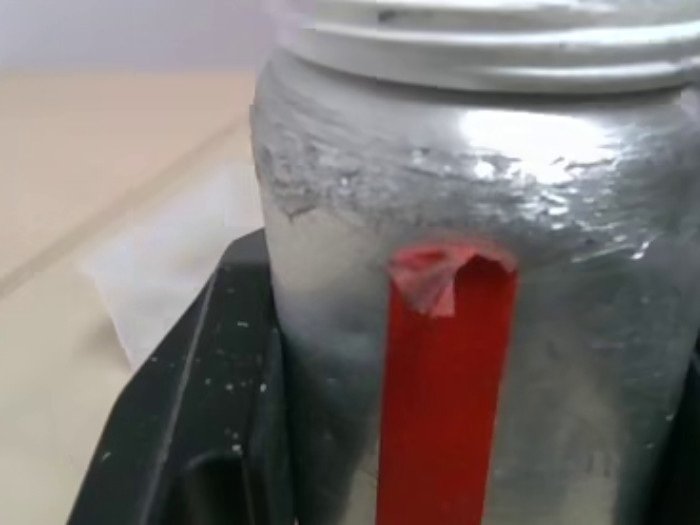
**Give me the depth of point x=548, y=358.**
Approximately 60 millimetres.

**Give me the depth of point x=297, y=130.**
Approximately 60 millimetres.

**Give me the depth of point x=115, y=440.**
Approximately 63 millimetres.

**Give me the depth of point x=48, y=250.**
Approximately 359 millimetres.

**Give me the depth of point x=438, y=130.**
Approximately 55 millimetres.

